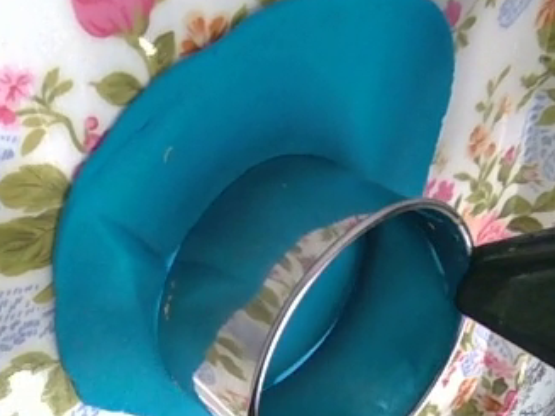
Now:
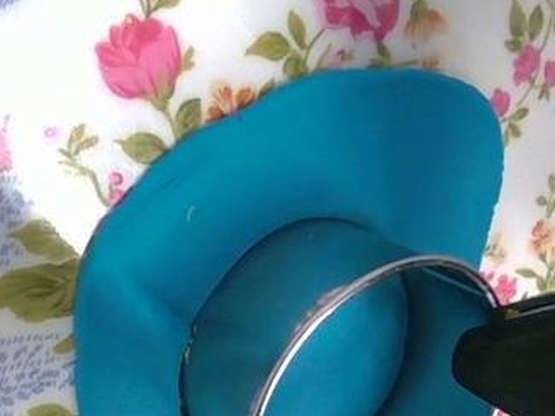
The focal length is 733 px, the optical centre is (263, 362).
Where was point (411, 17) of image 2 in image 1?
out of view
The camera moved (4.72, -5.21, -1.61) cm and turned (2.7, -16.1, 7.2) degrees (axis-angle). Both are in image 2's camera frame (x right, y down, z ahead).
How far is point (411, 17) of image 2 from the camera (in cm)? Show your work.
Match in image 1: out of view, so can't triangulate
Estimated depth ≈ 15.6 cm
